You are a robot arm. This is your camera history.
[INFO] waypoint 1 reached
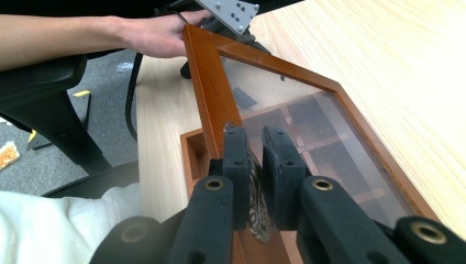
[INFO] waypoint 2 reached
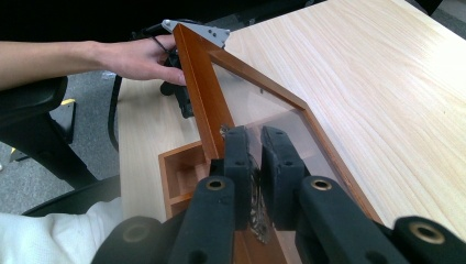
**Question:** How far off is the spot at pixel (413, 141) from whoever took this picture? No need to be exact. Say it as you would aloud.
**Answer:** Thirty-two centimetres.

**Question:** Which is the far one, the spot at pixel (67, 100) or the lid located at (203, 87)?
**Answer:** The spot at pixel (67, 100).

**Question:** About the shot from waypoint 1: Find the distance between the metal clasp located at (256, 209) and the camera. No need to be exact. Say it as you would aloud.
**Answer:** Ten centimetres.

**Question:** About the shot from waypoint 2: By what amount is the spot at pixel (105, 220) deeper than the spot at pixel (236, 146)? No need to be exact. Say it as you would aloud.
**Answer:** Thirty centimetres.

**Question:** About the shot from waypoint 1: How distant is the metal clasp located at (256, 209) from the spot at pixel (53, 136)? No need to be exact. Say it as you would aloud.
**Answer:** Forty-eight centimetres.

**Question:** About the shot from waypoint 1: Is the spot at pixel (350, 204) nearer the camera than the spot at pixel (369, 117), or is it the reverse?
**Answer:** The spot at pixel (350, 204).

